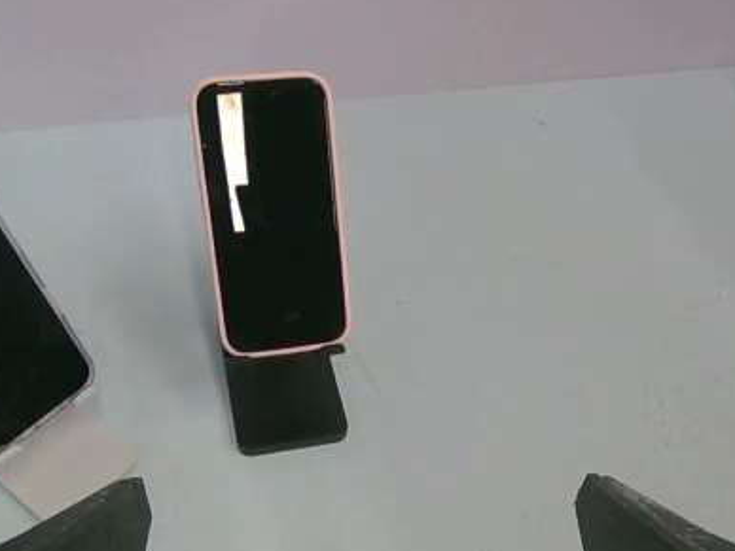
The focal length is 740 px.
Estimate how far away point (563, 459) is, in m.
0.48
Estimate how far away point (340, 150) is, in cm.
64.4
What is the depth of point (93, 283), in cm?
53.2
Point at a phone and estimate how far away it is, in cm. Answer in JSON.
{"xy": [262, 127], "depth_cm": 39.1}
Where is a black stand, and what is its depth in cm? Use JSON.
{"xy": [286, 406], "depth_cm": 47.6}
